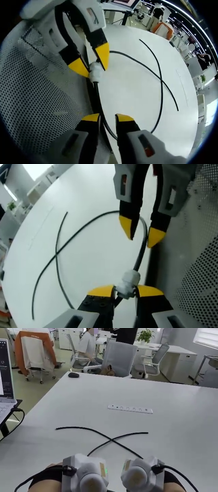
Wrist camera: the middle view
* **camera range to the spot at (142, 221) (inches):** 10.0
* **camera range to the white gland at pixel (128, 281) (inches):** 4.3
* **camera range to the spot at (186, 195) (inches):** 2.8
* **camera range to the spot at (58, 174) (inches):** 44.3
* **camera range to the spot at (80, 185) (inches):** 22.0
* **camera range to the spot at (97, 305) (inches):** 2.9
